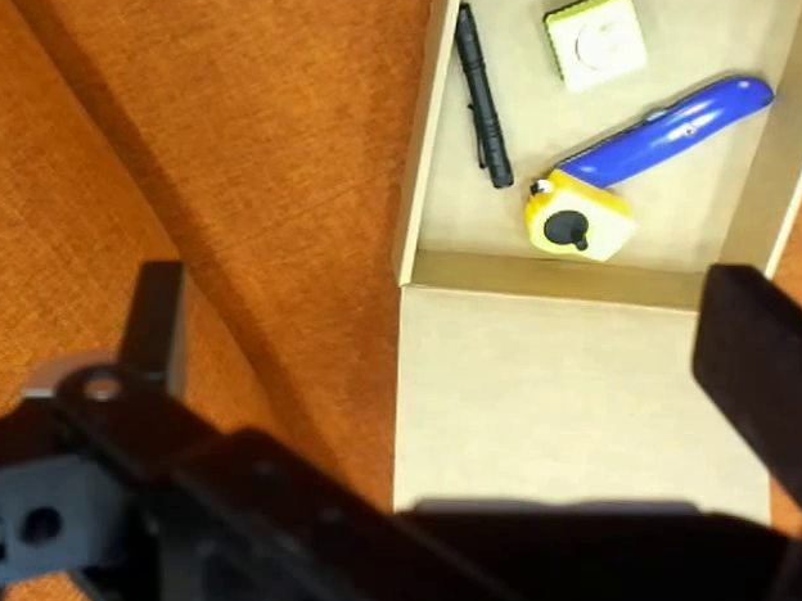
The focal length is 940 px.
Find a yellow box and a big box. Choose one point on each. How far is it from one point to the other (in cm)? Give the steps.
Yellow box: at (597, 39), depth: about 59.7 cm
Big box: at (798, 114), depth: about 60.8 cm
Difference across the image: about 14.2 cm
Depth difference = 60.8 - 59.7 = 1.1 cm
Distance = sqrt(difference across the image^2 + depth difference^2) = sqrt(14.2^2 + 1.1^2) = 14.2 cm
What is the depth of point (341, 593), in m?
0.076
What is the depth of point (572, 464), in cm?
73.5
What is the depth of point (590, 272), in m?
0.695
